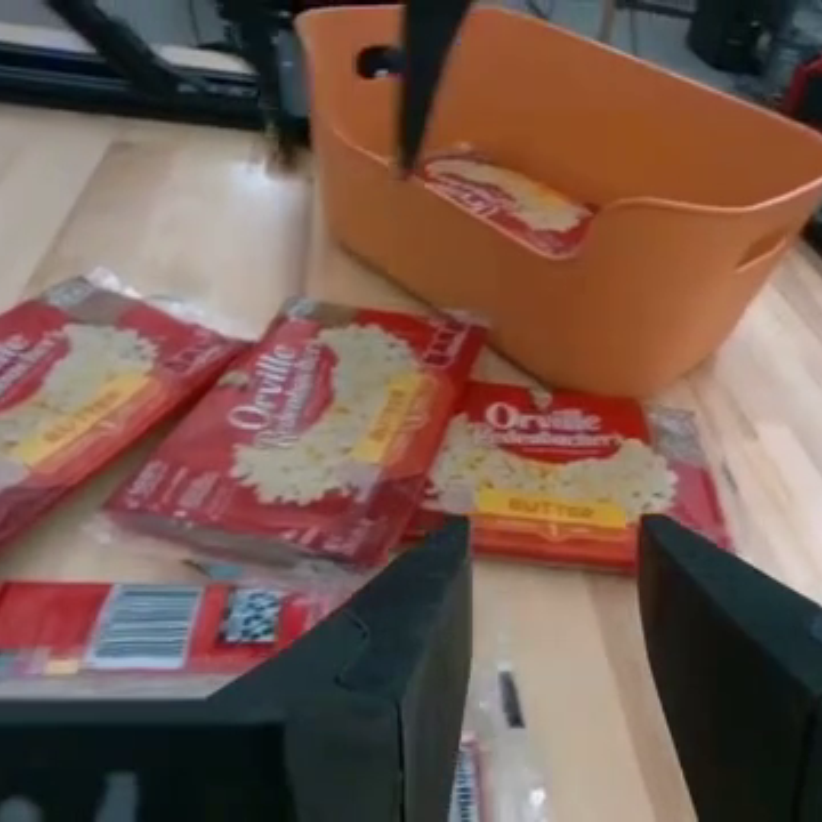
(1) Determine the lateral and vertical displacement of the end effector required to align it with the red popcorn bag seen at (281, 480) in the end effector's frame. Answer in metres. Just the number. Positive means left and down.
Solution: [0.091, 0.065]
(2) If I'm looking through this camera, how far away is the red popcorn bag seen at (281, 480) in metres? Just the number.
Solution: 0.278
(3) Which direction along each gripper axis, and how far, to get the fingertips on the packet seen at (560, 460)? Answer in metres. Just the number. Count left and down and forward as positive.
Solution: [-0.018, 0.075, 0.198]
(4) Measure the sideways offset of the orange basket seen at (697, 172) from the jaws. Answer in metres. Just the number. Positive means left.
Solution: -0.115
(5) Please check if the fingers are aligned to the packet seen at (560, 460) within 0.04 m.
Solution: No
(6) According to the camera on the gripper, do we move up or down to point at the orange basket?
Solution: up
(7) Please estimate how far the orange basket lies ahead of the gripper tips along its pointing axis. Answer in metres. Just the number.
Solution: 0.386
